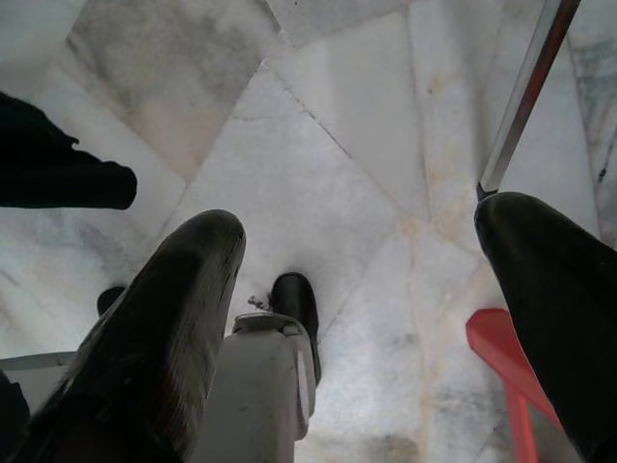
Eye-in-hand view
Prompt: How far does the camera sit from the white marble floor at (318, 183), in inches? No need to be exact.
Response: approximately 25 inches

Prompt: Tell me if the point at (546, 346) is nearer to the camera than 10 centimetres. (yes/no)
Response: yes

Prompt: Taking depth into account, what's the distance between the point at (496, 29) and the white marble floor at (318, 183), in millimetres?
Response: approximately 369 millimetres

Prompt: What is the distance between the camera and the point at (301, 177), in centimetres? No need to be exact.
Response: approximately 63 centimetres

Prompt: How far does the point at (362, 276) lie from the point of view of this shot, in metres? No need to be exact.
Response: approximately 0.63 metres

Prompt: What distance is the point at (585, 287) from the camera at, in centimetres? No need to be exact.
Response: approximately 7 centimetres

